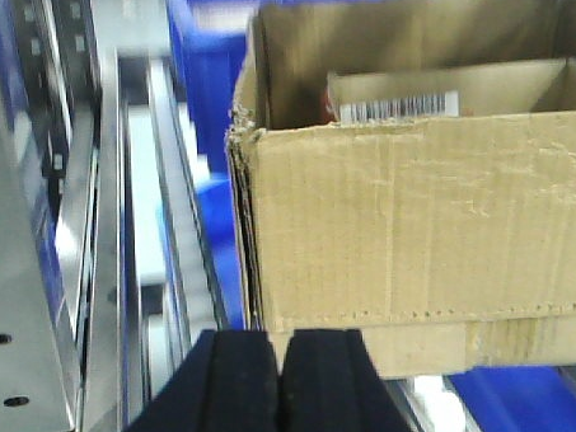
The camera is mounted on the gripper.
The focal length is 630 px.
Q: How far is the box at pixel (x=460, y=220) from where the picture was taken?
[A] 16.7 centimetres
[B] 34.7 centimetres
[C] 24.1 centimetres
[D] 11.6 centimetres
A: [B]
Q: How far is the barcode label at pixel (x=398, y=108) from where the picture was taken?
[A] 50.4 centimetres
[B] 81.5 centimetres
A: [A]
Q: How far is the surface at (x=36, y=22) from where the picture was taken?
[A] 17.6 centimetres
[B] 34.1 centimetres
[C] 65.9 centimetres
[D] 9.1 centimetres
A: [C]
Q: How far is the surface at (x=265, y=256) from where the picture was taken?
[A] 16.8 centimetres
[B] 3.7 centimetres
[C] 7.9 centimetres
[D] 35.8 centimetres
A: [D]
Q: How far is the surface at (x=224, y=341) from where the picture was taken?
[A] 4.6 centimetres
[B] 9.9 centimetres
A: [B]
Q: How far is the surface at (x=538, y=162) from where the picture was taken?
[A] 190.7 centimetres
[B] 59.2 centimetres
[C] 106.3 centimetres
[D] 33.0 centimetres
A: [D]
